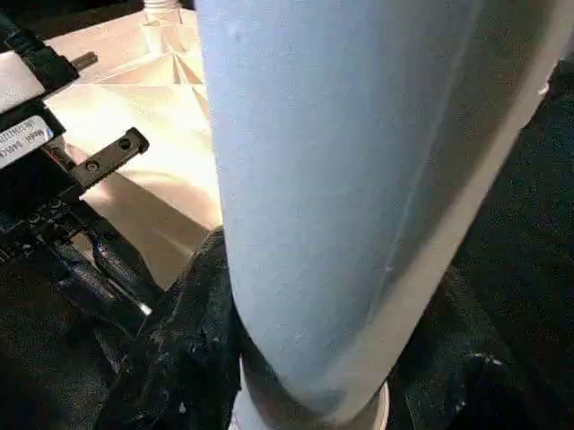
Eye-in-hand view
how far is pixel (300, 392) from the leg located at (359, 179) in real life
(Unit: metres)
That's roughly 0.053 m.

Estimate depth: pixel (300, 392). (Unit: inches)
Depth: 3.0 in.

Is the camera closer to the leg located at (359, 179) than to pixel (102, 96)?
Yes.

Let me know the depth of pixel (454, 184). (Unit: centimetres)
Depth: 4.8 cm.

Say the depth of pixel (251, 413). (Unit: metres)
The camera is 0.091 m from pixel (251, 413).

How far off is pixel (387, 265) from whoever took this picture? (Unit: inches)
Roughly 2.2 in from the viewpoint.

